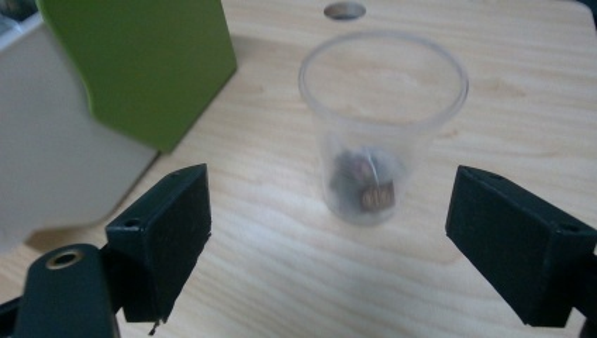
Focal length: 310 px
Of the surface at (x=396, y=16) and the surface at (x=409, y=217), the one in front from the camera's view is the surface at (x=409, y=217).
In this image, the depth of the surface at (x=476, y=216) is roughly 0.082 m.
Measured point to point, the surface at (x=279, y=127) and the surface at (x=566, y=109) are 0.227 m apart.
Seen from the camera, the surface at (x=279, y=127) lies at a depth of 0.250 m.
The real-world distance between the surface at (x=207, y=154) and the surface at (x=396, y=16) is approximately 0.269 m.
